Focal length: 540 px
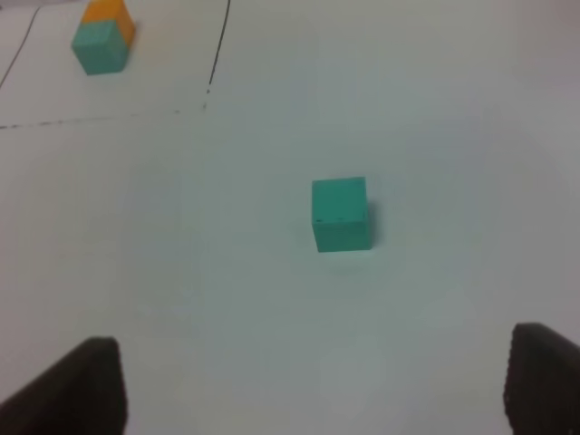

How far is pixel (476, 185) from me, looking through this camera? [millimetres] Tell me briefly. 429 mm from the camera.
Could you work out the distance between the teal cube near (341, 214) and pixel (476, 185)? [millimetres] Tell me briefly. ~117 mm
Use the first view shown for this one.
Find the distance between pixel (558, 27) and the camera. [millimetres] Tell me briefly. 523 mm or so.
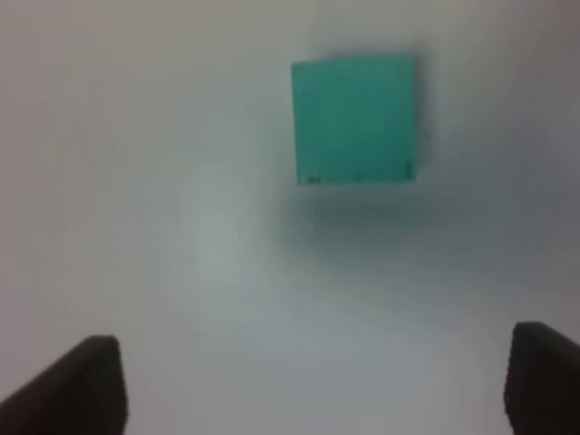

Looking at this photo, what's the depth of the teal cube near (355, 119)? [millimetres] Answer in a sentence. I'd say 184 mm.
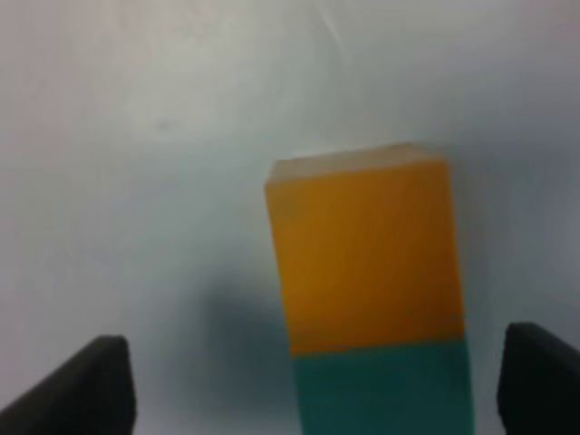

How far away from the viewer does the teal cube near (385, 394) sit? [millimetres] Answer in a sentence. The depth is 114 mm.
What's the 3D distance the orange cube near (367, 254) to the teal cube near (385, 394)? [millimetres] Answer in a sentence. It's about 30 mm.
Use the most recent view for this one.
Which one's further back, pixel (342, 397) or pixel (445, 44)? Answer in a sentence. That would be pixel (445, 44).
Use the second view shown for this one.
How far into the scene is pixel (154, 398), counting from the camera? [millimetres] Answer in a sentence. Its depth is about 242 mm.
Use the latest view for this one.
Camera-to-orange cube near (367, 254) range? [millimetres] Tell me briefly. 110 mm from the camera.
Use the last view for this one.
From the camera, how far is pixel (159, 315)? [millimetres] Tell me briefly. Roughly 163 mm.
